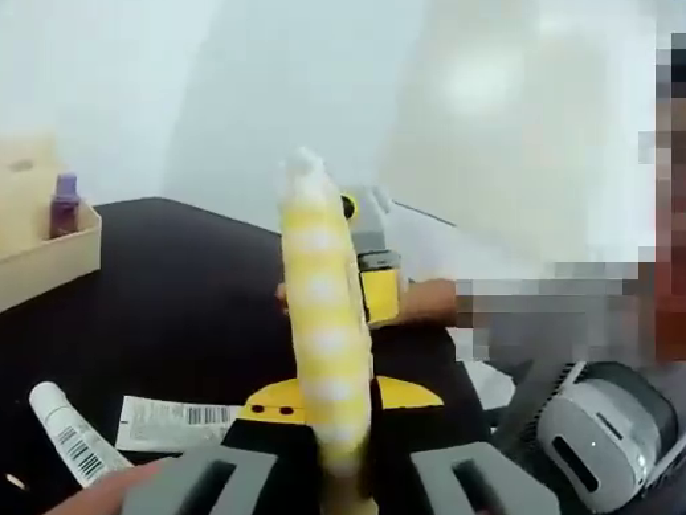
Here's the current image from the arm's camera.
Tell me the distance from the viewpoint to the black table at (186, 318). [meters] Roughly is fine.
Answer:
0.24
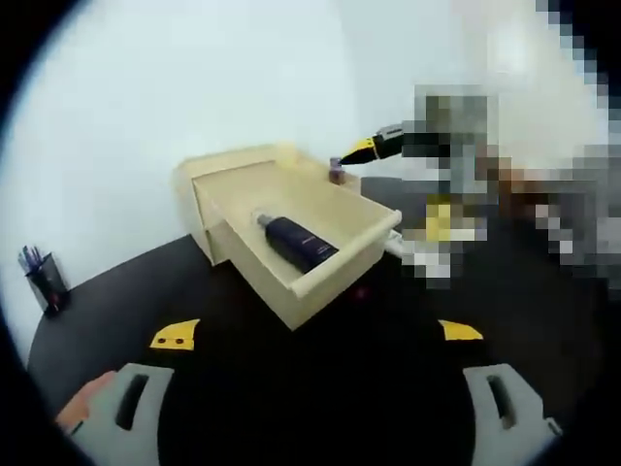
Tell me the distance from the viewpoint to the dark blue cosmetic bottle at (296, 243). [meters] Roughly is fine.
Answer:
0.18
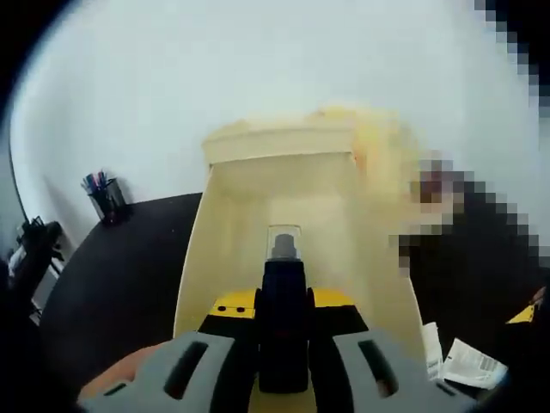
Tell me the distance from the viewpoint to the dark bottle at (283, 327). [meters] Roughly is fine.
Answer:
0.08
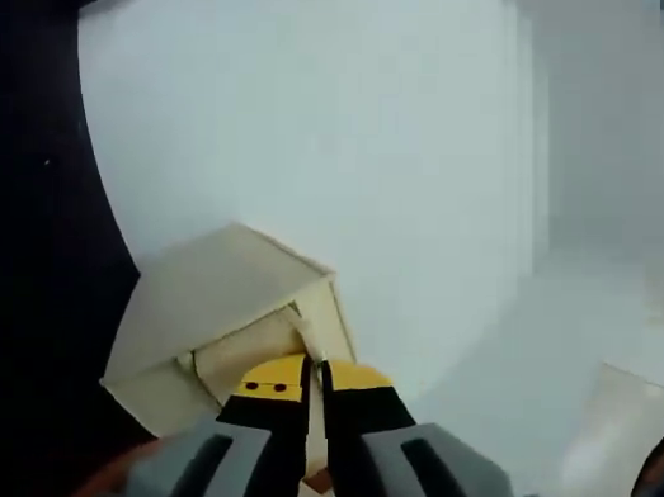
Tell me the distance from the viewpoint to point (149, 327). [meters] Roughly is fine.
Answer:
0.14
